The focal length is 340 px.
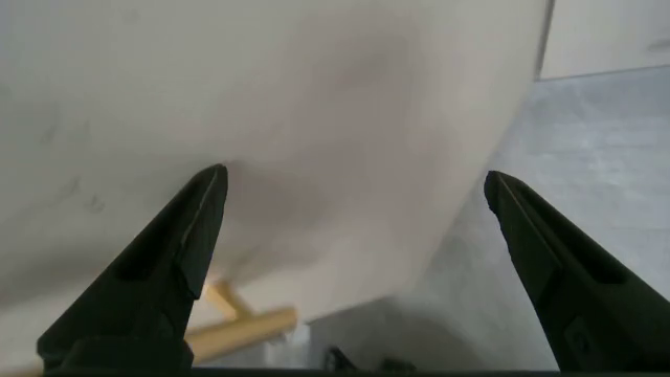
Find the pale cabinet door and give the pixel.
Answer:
(313, 94)

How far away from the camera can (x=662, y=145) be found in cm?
50.5

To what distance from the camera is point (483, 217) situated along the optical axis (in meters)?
0.596

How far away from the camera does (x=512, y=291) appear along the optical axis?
22.31 inches

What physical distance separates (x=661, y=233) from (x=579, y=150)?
0.520 ft

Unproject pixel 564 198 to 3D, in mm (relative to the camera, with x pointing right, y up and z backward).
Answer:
(374, -20, -550)

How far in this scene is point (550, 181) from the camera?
0.563 m

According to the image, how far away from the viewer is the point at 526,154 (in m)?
0.586

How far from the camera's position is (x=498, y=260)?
577mm

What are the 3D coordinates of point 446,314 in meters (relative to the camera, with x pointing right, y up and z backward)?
(0.204, -0.233, -0.615)

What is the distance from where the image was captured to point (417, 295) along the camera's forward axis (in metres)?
0.644

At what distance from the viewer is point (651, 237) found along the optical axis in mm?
496

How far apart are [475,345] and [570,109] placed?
428mm
